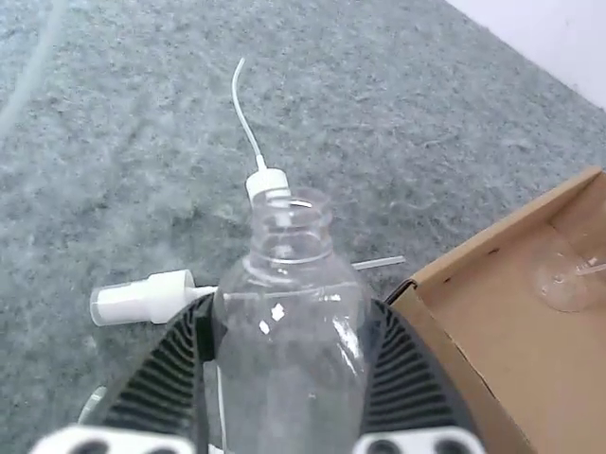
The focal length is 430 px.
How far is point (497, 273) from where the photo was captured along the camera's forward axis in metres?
0.326

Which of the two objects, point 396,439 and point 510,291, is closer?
point 396,439

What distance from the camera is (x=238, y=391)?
12.1 cm

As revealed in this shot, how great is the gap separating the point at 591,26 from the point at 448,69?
0.139m

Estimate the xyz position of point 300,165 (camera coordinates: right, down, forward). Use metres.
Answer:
(-0.008, -0.049, 0.334)

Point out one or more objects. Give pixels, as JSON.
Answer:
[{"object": "clear open-necked bottle", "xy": [290, 275]}, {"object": "loose spray tops", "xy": [142, 297]}]

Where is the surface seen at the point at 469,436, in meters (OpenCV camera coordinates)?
(0.028, 0.037, 0.077)

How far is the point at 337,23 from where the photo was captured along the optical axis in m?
0.444

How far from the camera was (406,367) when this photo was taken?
96 millimetres

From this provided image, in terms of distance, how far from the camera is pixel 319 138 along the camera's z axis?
0.353 m

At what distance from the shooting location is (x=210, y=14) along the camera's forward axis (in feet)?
1.275

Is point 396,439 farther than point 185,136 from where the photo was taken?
No

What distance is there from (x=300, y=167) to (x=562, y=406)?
0.808ft

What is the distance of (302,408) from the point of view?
120 mm

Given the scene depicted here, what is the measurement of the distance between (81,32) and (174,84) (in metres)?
0.083

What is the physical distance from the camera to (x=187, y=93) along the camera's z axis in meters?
0.331

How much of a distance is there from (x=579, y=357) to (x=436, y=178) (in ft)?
0.561

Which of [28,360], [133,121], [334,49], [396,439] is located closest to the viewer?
[396,439]
